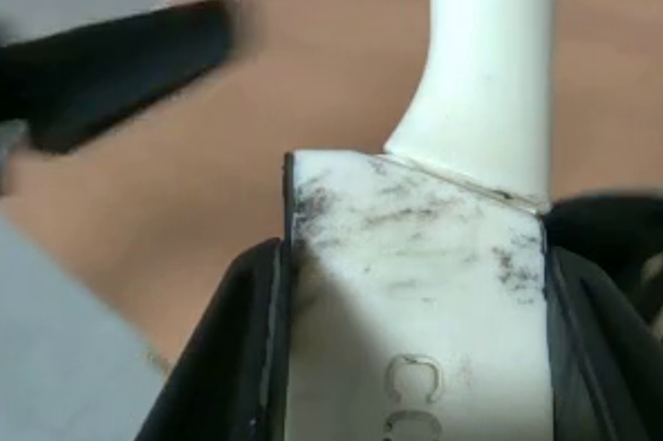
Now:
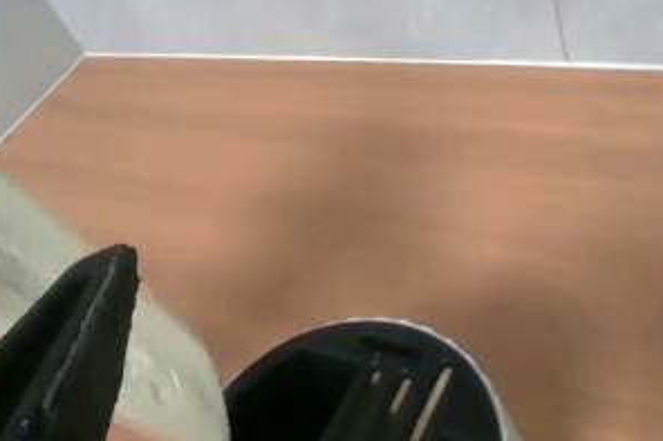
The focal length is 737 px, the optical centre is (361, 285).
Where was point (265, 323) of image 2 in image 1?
hidden
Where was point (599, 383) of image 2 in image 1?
out of view
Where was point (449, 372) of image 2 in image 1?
out of view
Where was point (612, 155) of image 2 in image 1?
out of view
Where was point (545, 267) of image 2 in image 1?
out of view
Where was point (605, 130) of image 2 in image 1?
out of view
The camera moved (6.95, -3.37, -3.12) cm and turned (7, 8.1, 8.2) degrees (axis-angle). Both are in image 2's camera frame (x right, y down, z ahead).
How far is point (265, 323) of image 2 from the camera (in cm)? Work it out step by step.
Same point in image 1: hidden, so can't triangulate
Depth ~ 67.3 cm
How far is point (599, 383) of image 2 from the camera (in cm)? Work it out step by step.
Same point in image 1: out of view, so can't triangulate
Depth ~ 51.6 cm
